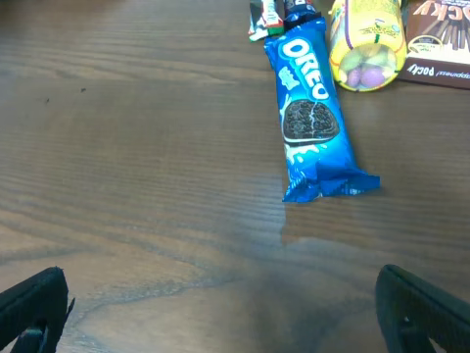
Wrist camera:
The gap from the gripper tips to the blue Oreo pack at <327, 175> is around 0.128 metres.
